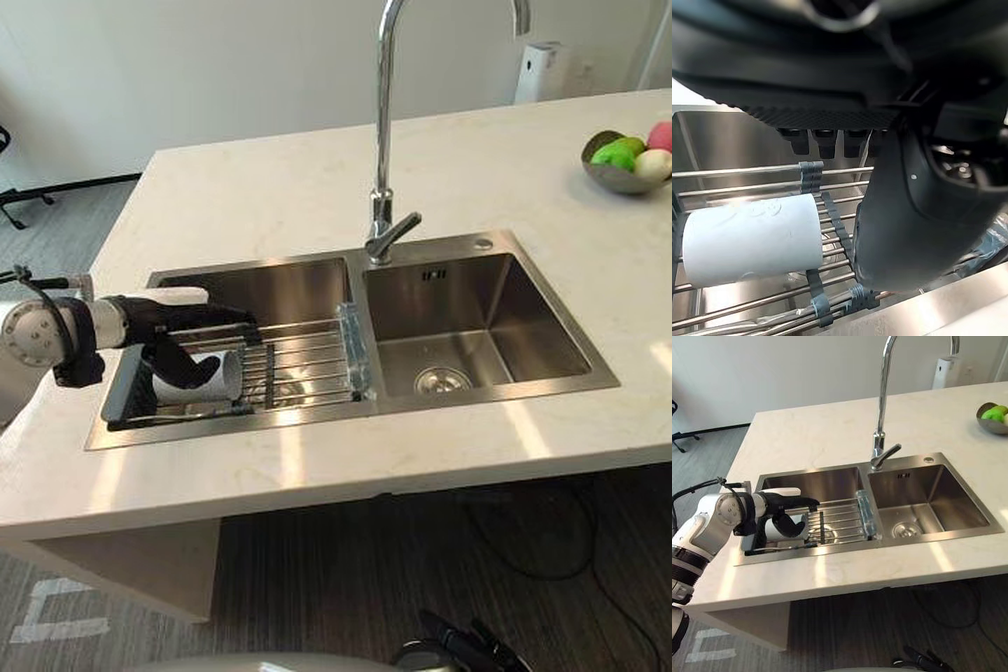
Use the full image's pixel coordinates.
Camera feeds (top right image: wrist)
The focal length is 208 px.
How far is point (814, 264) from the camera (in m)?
0.202
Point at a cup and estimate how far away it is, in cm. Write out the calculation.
Location: (749, 241)
Edge pixels: (744, 202), (757, 278)
Apparent span = √((757 - 744)² + (278 - 202)²) = 77 px
True span ≈ 7.2 cm
Depth = focal length · true span / apparent span = 208 · 7.2 / 77 = 19.4 cm
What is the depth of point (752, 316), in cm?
18.7
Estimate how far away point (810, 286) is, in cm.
19.4
